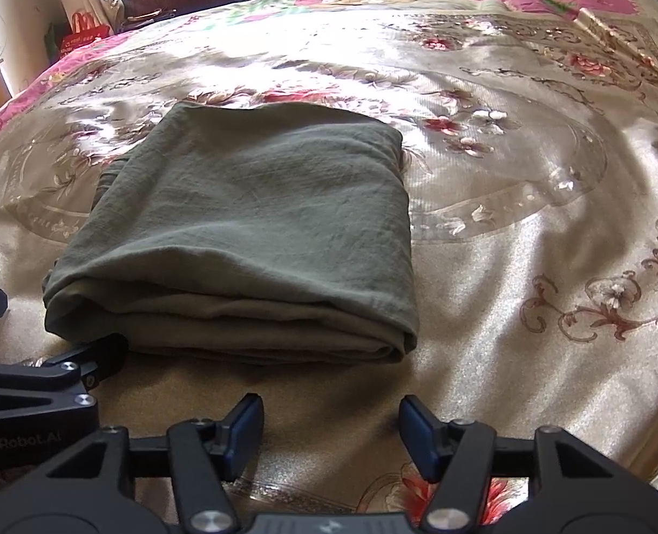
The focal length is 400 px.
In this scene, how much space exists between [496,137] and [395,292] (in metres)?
0.237

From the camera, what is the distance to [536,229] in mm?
236

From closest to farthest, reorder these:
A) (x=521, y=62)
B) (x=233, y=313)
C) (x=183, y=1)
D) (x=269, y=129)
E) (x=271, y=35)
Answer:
(x=233, y=313), (x=269, y=129), (x=521, y=62), (x=271, y=35), (x=183, y=1)

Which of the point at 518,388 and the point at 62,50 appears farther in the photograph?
the point at 62,50

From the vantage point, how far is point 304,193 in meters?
0.236

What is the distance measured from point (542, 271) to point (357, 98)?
0.281m

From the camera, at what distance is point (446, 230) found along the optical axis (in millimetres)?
248

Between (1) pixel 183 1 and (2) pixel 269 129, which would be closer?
(2) pixel 269 129

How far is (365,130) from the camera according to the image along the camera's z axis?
0.906 ft

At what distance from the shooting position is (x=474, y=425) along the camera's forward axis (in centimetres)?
9.0

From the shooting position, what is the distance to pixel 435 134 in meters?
0.336

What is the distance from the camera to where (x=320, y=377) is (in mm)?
177

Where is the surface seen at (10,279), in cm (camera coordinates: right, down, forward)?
(-27.2, 0.2, 26.5)

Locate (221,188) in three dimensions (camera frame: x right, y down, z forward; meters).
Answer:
(-0.069, -0.051, 0.250)

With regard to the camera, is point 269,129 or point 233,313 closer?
point 233,313

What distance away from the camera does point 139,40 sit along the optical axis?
975 millimetres

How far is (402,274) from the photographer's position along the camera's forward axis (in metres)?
0.180

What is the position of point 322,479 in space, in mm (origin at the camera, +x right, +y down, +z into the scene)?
(-3, 83, 143)

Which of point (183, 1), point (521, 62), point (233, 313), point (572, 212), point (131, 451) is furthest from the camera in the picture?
point (183, 1)

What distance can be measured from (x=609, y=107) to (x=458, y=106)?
23.8 centimetres

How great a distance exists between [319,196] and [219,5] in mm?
2188

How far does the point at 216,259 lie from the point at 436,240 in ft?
0.451

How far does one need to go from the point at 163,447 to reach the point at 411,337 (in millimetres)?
110
